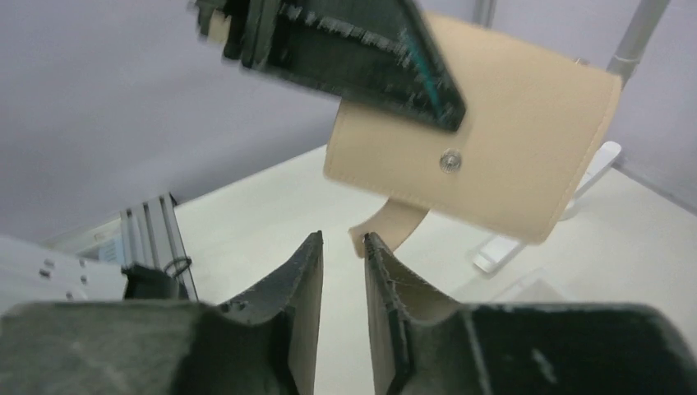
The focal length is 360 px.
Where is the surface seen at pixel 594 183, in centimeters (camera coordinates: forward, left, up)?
(58.8, -41.3, 2.5)

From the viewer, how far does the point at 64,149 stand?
0.536m

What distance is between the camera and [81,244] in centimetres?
60.2

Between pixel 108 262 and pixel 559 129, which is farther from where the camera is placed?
pixel 108 262

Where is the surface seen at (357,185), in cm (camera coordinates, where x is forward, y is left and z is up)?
(16.0, -0.5, 0.6)

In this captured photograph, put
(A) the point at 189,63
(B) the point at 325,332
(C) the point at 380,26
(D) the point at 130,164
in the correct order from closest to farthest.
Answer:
(C) the point at 380,26
(B) the point at 325,332
(A) the point at 189,63
(D) the point at 130,164

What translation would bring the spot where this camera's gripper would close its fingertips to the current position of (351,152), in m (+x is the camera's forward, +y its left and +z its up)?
(0.005, -0.004, 0.037)

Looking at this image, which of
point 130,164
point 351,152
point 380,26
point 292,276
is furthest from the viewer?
point 130,164

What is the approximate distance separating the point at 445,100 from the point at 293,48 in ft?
0.203

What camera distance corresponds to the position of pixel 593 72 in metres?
0.134

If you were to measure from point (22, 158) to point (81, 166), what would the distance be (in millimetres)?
70

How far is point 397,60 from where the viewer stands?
0.134m

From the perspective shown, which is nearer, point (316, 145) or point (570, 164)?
point (570, 164)

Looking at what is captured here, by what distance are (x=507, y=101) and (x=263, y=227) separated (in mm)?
503

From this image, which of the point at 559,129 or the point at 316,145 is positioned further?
the point at 316,145

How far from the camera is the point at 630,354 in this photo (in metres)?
0.031

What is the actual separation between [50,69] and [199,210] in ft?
0.934

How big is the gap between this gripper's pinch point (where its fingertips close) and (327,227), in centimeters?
43.1

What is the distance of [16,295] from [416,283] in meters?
0.344

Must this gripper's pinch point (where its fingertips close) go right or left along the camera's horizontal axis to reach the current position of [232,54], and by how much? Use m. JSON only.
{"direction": "left", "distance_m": 0.040}

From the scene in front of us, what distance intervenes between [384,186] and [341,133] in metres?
0.030

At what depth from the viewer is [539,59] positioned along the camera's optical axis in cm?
13.5

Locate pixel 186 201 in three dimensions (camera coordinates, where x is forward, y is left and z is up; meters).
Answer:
(0.697, 0.316, -0.005)

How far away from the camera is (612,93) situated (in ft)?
0.442

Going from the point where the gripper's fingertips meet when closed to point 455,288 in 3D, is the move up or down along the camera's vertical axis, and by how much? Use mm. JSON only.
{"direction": "down", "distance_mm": 106}

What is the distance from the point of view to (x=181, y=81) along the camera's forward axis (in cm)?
55.6

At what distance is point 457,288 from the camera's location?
484 mm
